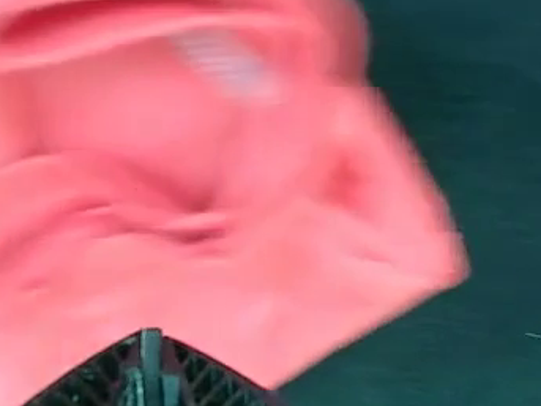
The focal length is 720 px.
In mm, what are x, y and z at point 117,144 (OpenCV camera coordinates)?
(-34, -13, 160)

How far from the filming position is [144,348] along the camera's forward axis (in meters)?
0.12

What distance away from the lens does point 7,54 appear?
147 millimetres

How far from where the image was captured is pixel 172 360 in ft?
0.40

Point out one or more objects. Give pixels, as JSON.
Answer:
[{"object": "red shirt", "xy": [51, 184]}]

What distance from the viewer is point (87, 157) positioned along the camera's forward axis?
0.16 meters

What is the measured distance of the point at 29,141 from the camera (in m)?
0.16

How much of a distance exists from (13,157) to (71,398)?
0.233 feet

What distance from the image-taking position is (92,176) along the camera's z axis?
0.529 feet

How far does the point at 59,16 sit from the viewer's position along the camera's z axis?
0.475 feet

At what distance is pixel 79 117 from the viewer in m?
0.16

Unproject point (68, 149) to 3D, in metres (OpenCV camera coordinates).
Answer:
(-0.045, -0.012, 0.160)
